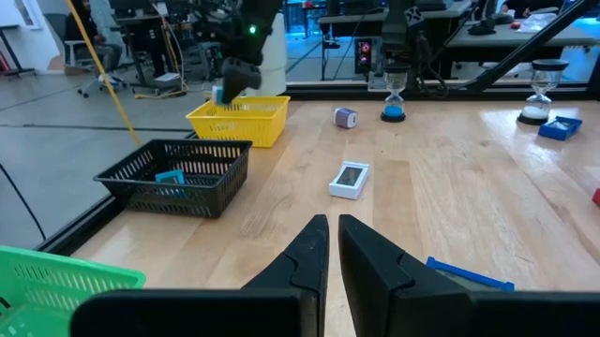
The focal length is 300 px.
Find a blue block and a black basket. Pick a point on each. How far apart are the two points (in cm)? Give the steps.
Blue block: pixel (561, 127), depth ≈ 44.9 cm
Black basket: pixel (211, 160), depth ≈ 41.3 cm
Difference across the image ≈ 51.3 cm
Depth difference = 44.9 − 41.3 = 3.6 cm
Straight-line distance = √(difference across the image² + depth difference²) = √(51.3² + 3.6²) = 51.4 cm
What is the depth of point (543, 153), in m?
0.422
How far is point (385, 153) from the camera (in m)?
0.458
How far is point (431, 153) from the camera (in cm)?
44.8
